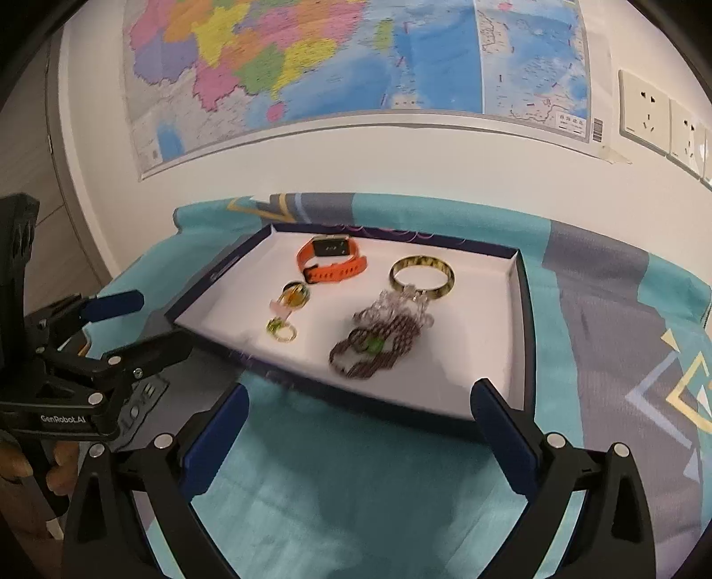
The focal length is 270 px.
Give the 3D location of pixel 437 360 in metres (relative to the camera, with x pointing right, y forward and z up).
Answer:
(0.057, 0.186, -0.037)

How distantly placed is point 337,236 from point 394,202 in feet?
0.307

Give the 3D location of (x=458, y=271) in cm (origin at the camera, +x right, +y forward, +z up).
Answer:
(10.1, 25.9, 3.7)

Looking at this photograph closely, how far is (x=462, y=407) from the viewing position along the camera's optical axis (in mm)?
156

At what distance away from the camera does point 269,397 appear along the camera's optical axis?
17.8cm

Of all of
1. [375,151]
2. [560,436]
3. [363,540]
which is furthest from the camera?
[375,151]

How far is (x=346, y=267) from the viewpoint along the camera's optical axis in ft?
0.846

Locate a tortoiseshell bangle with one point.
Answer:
(423, 279)

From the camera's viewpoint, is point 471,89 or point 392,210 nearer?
point 471,89

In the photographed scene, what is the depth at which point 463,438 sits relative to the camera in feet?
0.446

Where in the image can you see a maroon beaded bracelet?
(376, 348)

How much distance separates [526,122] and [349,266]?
0.859 feet

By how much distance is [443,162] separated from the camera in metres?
0.280

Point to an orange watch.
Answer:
(332,261)

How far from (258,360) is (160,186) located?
62.4 cm

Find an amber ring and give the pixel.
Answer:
(296, 295)

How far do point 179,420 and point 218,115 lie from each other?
0.452 metres

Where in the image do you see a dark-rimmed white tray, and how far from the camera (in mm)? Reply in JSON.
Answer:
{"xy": [490, 356], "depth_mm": 182}

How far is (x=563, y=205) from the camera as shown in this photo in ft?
0.799

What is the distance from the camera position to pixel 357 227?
291 mm

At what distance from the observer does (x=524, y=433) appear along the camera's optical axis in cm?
6.8

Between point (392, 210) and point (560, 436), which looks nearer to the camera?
point (560, 436)

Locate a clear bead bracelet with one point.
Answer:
(403, 305)
